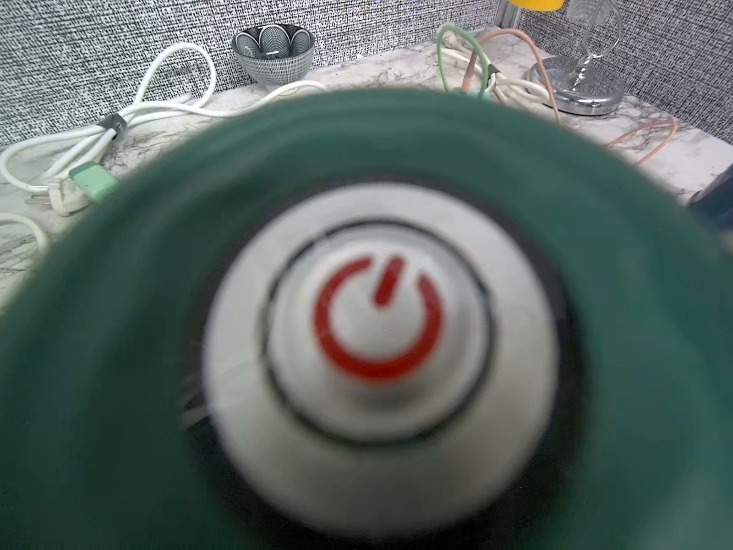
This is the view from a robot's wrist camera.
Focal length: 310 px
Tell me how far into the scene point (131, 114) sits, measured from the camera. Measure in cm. 40.0 cm
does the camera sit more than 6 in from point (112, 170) Yep
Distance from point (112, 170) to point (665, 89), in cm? 79.7 cm
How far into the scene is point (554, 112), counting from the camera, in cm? 43.5 cm
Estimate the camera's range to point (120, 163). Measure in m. 0.353 m
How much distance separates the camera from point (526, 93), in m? 0.451 m
